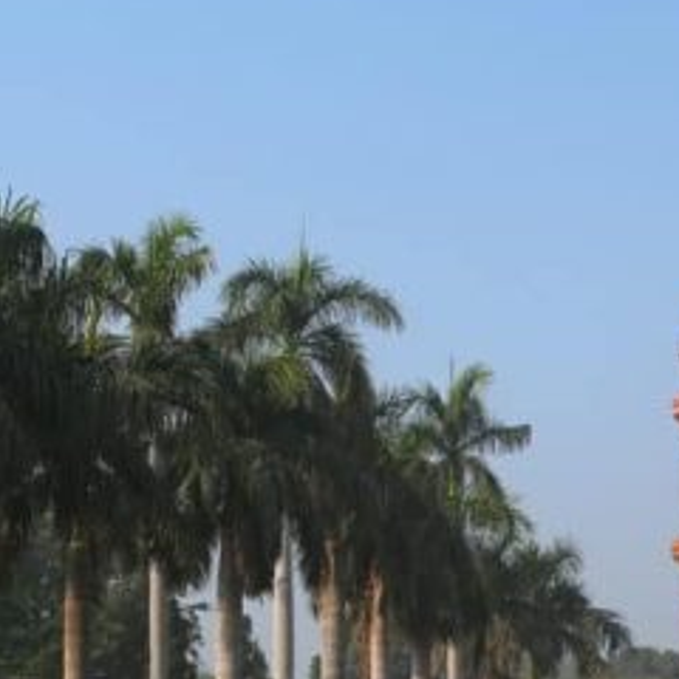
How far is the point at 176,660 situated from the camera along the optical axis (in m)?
53.5

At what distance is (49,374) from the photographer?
21413 mm

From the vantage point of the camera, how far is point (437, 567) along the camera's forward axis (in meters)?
34.0

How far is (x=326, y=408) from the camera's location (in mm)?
30449

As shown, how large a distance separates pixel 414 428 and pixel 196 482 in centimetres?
1180

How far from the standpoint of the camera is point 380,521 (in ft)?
103

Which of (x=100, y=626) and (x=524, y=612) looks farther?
(x=100, y=626)

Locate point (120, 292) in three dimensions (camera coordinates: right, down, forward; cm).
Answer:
(-261, -55, 2786)

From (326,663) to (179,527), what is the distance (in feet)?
25.4

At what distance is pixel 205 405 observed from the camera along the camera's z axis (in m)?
25.9

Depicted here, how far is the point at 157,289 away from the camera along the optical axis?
2781cm

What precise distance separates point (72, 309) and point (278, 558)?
5.43m

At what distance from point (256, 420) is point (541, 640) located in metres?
19.4

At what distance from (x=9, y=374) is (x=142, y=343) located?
214 inches

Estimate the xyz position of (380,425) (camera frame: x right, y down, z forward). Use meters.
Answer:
(0.66, 1.38, 37.07)

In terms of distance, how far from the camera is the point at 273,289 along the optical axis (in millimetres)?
30817

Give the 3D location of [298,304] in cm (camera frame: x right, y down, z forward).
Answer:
(-54, -47, 3099)

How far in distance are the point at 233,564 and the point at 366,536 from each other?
10.9 ft

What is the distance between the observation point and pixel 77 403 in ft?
71.3
